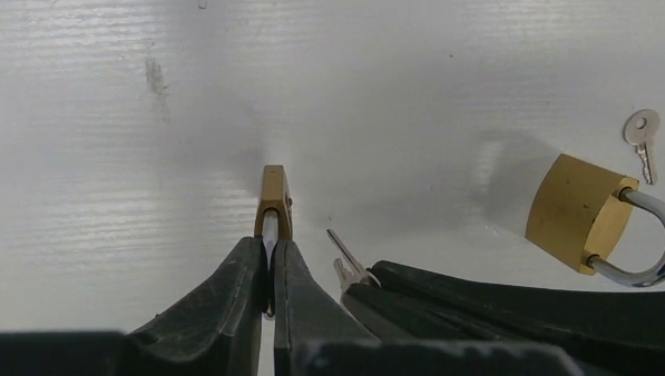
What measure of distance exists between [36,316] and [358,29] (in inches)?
7.62

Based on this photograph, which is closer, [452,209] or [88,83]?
[88,83]

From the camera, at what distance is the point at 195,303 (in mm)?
90

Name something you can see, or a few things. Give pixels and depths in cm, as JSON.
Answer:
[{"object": "loose silver key", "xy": [641, 130], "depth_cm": 26.0}, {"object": "small brass padlock", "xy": [274, 199], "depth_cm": 15.5}, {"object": "white table", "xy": [32, 88], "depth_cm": 18.0}]

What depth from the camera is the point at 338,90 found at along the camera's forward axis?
21.3 centimetres

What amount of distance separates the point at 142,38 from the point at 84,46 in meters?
0.022

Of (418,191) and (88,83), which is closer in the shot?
(88,83)

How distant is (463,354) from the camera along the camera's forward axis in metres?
0.034

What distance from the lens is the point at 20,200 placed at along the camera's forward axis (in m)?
0.192

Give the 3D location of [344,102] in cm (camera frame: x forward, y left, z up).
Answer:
(21.5, -0.5, 3.7)

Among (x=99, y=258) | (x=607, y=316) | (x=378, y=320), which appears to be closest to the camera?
(x=607, y=316)

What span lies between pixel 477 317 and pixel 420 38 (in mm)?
126

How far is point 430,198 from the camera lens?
0.792 feet

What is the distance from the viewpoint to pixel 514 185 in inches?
9.91

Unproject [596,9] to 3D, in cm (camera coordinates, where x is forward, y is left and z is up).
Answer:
(23.2, -12.0, 8.2)

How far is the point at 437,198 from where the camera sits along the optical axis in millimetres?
242

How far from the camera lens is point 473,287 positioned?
0.487ft

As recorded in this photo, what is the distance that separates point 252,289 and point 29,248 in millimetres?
151
